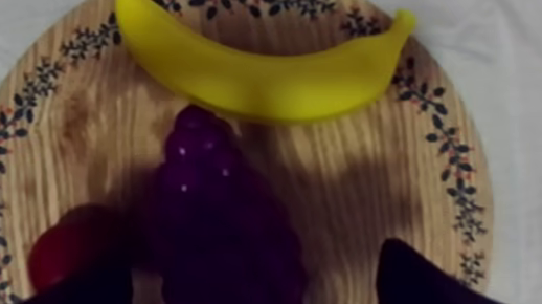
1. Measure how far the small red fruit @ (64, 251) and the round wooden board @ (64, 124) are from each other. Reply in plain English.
Somewhere around 2.7 inches.
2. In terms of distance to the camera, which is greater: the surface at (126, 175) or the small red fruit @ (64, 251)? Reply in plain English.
Looks like the surface at (126, 175).
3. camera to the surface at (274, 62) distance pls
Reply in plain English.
Depth: 7.0 inches.
